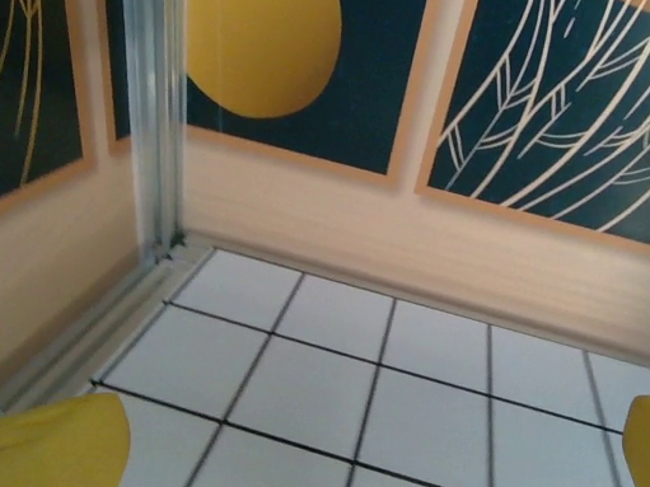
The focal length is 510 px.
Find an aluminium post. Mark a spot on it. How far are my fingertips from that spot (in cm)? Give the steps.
Where the fingertips would meet: at (375, 419), depth: about 9.4 cm
Aluminium post: at (154, 94), depth: about 47.6 cm
Ahead = object depth - fingertip depth = 47.6 - 9.4 = 38.2 cm
Right of the fingertips: about -20.4 cm
Down from the fingertips: about -16.9 cm
Straight-line distance = sqrt(ahead^2 + right^2 + down^2) = sqrt(38.2^2 + (-20.4)^2 + (-16.9)^2) = 46.5 cm
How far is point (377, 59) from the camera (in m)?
0.455
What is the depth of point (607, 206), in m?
0.477
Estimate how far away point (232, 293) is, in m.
0.484
